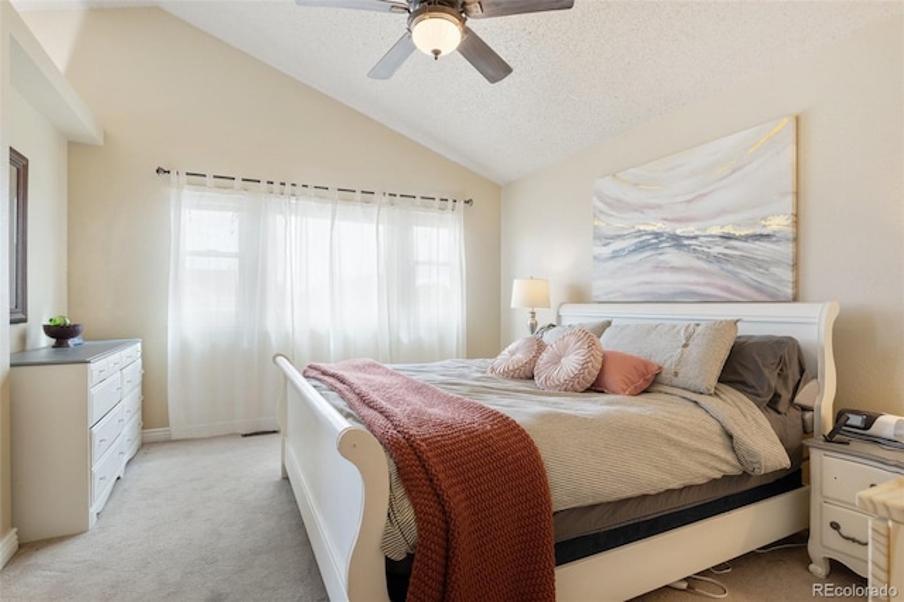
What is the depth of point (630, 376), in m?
2.105
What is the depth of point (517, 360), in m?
2.557
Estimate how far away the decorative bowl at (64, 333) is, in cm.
270.0
